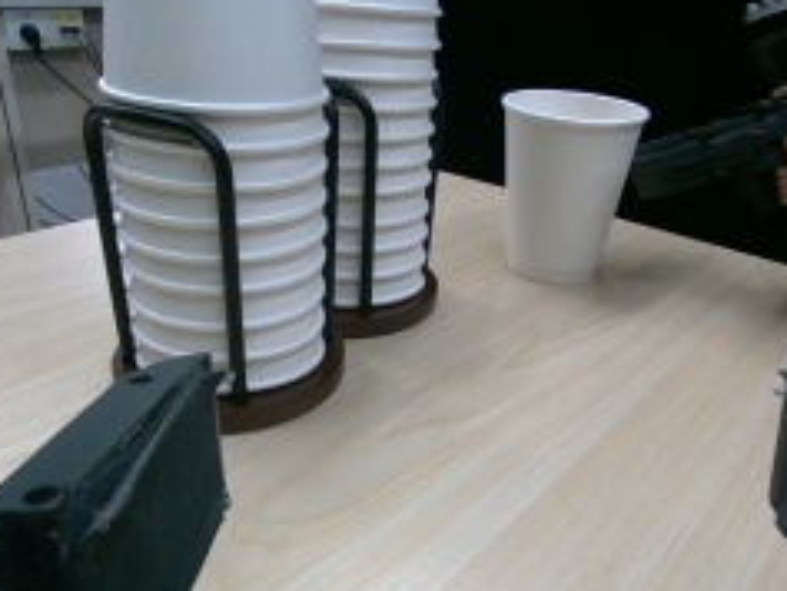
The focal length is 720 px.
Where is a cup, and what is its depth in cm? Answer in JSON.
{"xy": [572, 131], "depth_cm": 40.8}
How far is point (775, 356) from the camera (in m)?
0.404
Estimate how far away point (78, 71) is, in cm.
160.2
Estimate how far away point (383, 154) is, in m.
0.354
